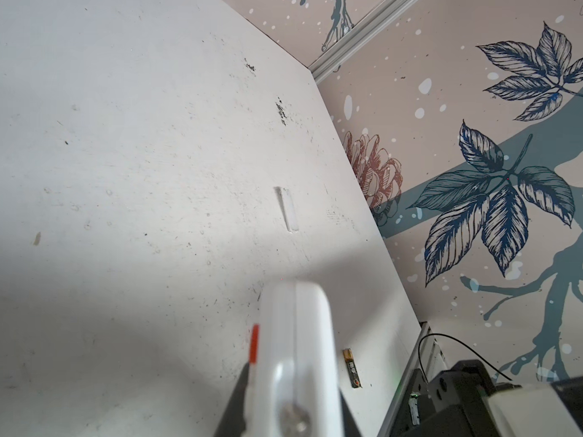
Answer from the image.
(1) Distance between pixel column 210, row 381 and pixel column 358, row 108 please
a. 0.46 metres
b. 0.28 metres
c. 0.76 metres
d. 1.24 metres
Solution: c. 0.76 metres
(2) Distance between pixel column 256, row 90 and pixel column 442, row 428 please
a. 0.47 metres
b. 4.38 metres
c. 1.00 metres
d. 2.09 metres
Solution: a. 0.47 metres
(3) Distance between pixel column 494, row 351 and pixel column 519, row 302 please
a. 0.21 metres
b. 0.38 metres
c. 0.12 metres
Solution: c. 0.12 metres
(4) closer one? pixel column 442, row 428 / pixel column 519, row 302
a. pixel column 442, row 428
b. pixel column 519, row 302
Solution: a. pixel column 442, row 428
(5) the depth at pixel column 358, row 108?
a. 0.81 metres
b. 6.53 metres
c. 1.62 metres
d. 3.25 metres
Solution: a. 0.81 metres
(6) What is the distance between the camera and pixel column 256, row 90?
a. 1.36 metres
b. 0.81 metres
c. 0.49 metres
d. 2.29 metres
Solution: c. 0.49 metres
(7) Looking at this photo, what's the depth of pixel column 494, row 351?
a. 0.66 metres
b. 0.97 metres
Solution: a. 0.66 metres
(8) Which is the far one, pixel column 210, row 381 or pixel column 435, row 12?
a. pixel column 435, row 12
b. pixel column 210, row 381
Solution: a. pixel column 435, row 12
